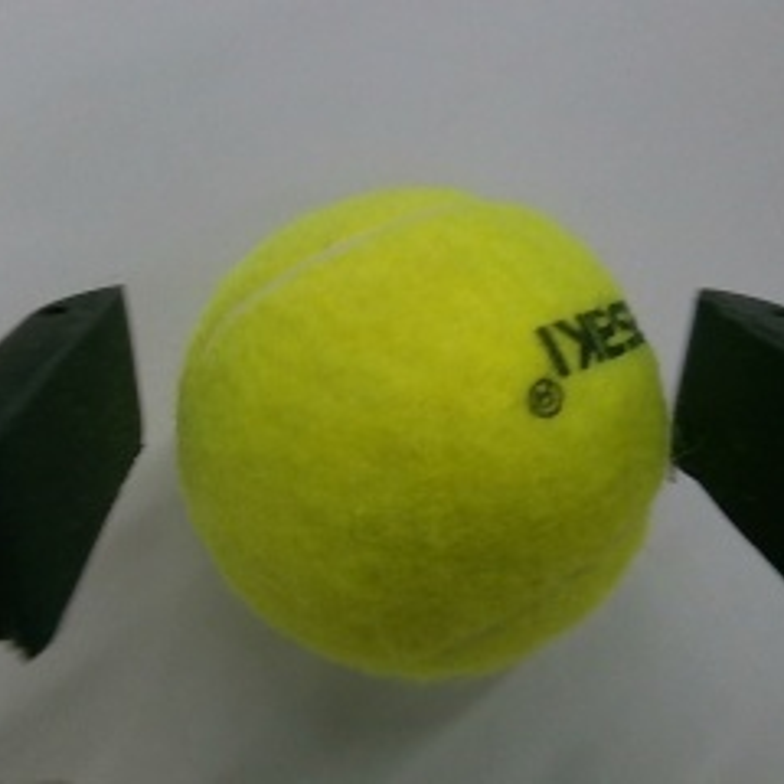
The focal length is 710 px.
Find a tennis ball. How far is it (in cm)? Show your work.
Location: (426, 439)
Edges: (178, 434), (664, 434)
Span in the image = 664 - 178 = 486 px
Physical span ~ 5.1 cm
Distance from the camera = focal length * physical span / span in the image = 710 * 5.1 / 486 = 7.5 cm
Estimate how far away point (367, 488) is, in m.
0.071
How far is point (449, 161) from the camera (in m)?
0.154
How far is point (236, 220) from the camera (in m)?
0.141
